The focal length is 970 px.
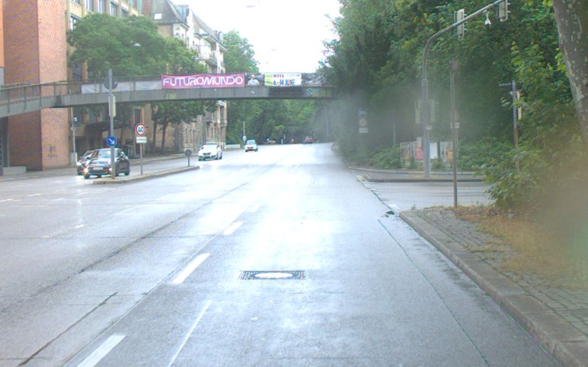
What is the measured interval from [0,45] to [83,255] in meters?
58.1

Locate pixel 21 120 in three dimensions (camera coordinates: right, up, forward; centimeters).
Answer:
(-2081, 461, 7502)

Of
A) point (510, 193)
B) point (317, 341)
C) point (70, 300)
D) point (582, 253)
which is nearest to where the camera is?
point (317, 341)

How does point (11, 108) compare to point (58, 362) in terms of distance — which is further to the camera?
point (11, 108)

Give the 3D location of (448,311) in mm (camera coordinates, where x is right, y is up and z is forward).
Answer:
(1438, -1135, 9067)

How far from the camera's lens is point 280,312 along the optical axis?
9170 mm

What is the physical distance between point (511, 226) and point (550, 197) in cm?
277

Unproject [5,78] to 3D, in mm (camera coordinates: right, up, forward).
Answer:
(-22033, 7649, 74907)

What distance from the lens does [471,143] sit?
54.9 metres

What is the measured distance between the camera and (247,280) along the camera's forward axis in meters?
11.4

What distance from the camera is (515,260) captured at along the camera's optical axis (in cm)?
1097

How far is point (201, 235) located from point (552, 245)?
6.85 metres

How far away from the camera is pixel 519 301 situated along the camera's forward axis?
28.5 feet

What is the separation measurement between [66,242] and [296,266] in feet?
18.1

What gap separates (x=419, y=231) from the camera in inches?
670

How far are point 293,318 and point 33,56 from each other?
69.7m

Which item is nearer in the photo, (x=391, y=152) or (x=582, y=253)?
(x=582, y=253)

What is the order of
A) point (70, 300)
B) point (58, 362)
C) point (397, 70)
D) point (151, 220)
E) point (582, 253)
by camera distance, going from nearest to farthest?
point (58, 362) → point (70, 300) → point (582, 253) → point (151, 220) → point (397, 70)

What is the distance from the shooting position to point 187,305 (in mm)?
9650

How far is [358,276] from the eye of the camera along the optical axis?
11.6m

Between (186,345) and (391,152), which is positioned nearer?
(186,345)

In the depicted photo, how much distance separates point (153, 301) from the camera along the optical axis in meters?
9.79

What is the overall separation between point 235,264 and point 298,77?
59.3m
